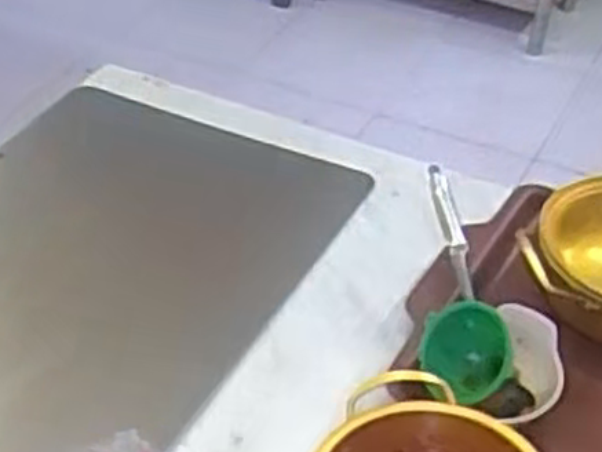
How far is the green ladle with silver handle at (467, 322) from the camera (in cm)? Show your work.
Edge pixels: (440, 167), (440, 378)
Real span ≈ 18.0 cm
Span in pixels = 378 - 167 = 211 px
Focal length ≈ 1020 px
Distance from the camera = focal length · real span / span in pixels = 1020 · 18.0 / 211 = 87.0 cm
